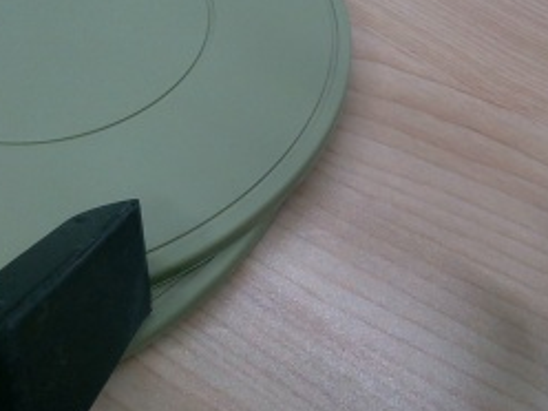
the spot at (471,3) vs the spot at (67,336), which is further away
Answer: It would be the spot at (471,3).
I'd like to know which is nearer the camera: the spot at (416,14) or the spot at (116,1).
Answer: The spot at (116,1) is closer.
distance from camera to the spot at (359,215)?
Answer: 125 millimetres or so.
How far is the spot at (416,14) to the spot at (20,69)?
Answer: They're about 121 millimetres apart.
